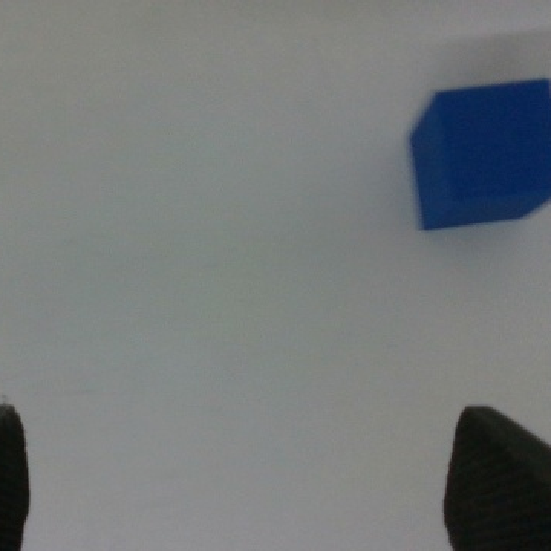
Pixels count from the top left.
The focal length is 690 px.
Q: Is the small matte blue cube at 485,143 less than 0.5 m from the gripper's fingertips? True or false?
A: true
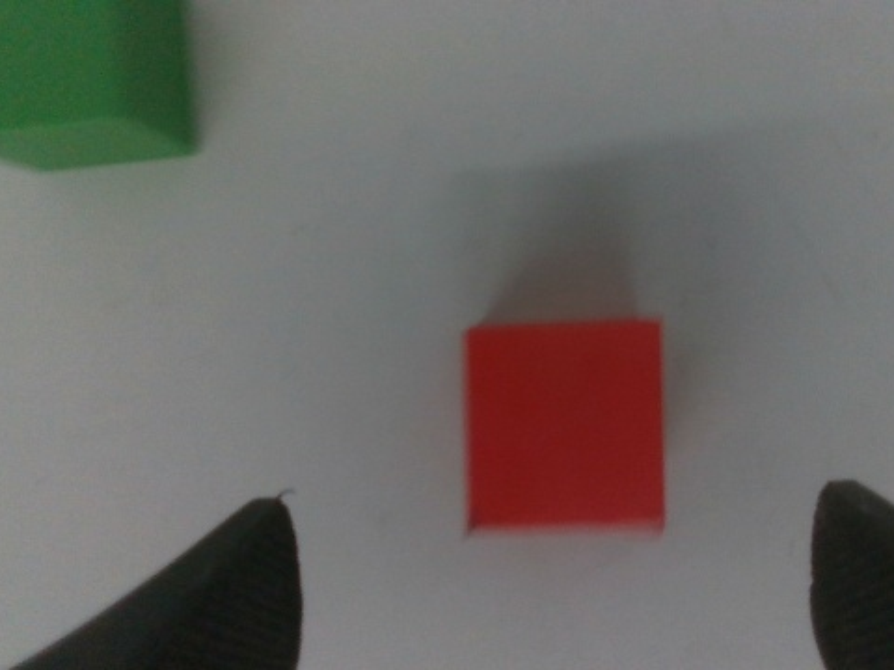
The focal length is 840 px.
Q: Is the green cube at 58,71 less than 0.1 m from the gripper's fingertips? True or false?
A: false
